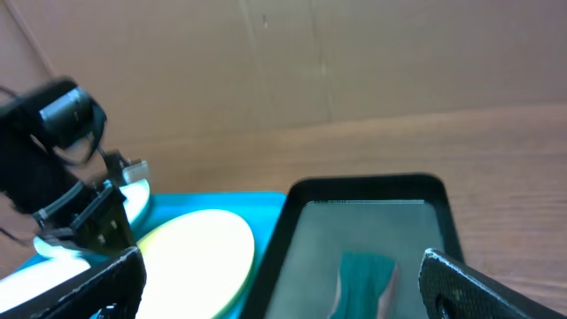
<question>How much farther from the viewer is the point at <477, 140> than the point at <534, 196>? Answer in cm.</question>
<answer>11.9 centimetres</answer>
<question>what is distance between the point at <534, 196> and the point at <409, 175>
Answer in cm.</question>
<answer>13.8 centimetres</answer>
<question>Tell me the distance from the camera to the point at <215, 236>. Answer in cm.</question>
<answer>39.3 centimetres</answer>
<question>What's the depth of the point at <481, 165> in this frame? Answer in cm.</question>
<answer>39.6 centimetres</answer>
